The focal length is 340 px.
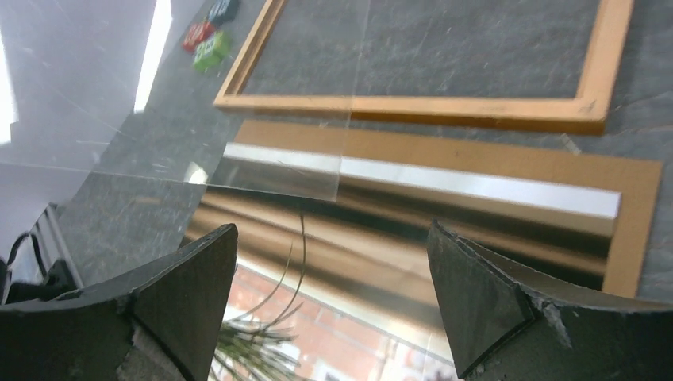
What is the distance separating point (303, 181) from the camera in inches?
13.60

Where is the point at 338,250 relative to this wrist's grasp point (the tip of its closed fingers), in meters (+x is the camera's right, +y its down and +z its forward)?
(0.005, 0.033, 0.143)

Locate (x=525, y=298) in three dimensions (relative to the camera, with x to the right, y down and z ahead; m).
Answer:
(0.041, 0.023, 0.073)

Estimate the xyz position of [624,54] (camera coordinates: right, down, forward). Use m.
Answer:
(0.203, -0.096, 0.238)

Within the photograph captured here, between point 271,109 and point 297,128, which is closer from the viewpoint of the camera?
point 297,128

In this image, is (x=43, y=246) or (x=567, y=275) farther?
(x=43, y=246)

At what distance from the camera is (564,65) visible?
25.7cm

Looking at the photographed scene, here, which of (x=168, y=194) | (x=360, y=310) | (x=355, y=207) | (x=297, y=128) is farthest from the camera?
(x=168, y=194)

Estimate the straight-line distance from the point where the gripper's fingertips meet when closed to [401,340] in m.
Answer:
0.132

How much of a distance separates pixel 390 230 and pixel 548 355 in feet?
0.690

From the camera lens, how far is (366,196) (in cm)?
30.0

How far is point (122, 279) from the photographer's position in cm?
8.7

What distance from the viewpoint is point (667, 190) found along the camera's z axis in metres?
0.197

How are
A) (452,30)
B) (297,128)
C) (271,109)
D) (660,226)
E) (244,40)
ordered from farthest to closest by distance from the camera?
(244,40)
(271,109)
(297,128)
(452,30)
(660,226)

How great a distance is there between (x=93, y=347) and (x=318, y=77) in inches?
15.11

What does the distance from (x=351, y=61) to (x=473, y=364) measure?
35.0cm

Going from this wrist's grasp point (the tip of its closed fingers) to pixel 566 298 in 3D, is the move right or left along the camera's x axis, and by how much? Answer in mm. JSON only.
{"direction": "right", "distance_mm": 48}

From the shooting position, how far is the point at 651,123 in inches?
8.40

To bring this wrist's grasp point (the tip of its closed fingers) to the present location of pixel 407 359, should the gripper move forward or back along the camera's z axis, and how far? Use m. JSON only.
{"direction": "forward", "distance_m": 0.080}

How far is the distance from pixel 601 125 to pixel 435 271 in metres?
0.170

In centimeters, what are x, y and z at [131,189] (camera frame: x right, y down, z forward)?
(-32.4, -0.4, 54.3)

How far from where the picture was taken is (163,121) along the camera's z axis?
0.575 meters

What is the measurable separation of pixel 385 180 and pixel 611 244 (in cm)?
15.8

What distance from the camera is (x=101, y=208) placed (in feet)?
1.887

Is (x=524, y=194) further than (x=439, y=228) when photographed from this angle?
Yes

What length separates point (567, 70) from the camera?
25.4cm

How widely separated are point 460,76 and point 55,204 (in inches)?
32.17
